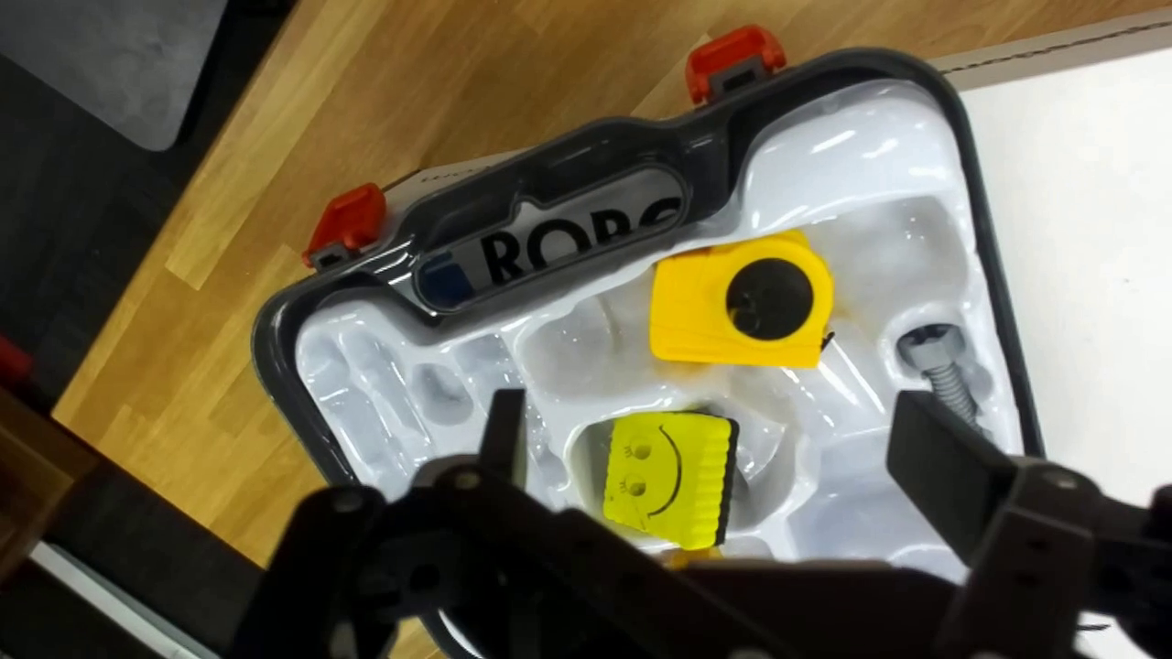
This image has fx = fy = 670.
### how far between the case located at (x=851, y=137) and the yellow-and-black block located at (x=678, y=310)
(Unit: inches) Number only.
3.1

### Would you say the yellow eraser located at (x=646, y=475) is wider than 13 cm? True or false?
false

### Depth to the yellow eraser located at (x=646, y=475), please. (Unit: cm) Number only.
26.2

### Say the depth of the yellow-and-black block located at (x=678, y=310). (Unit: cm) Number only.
23.8

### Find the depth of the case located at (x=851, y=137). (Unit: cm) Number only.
20.0

